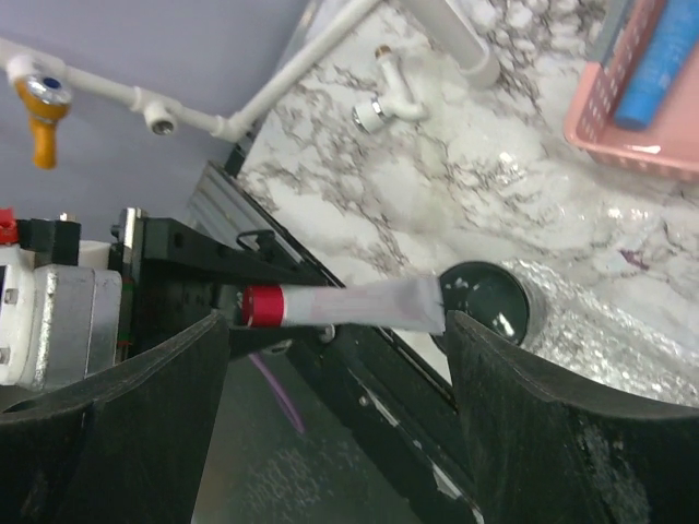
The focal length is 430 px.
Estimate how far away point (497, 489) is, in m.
0.096
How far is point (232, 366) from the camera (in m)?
0.670
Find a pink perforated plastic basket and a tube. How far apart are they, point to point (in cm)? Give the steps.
Pink perforated plastic basket: at (591, 106), depth ≈ 34.1 cm
Tube: at (675, 35), depth ≈ 34.4 cm
Difference across the image ≈ 9.2 cm
Depth difference = 34.4 − 34.1 = 0.3 cm
Straight-line distance = √(difference across the image² + depth difference²) = √(9.2² + 0.3²) = 9.2 cm
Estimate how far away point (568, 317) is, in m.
0.401
